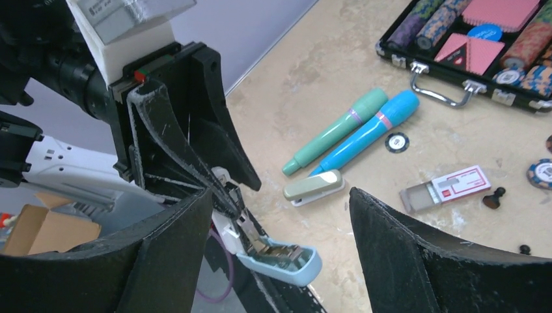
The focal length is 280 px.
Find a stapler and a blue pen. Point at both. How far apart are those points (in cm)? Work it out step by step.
Stapler: pixel (305, 190), depth ≈ 48.3 cm
Blue pen: pixel (399, 107), depth ≈ 47.6 cm
Offset across the image ≈ 21.1 cm
Depth offset = 48.3 - 47.6 = 0.7 cm
Total distance = √(offset across the image² + depth offset²) = √(21.1² + 0.7²) = 21.1 cm
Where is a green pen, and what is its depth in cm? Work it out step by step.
Location: (370, 102)
Opposite edges: (286, 176), (384, 92)
Size in pixels = √((384 - 286)² + (176 - 92)²) = 129 px
True size ≈ 23.4 cm
Distance = focal length · true size / size in pixels = 280 · 23.4 / 129 = 50.8 cm
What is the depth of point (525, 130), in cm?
41.7
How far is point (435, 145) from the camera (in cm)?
46.6
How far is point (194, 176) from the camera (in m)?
0.204
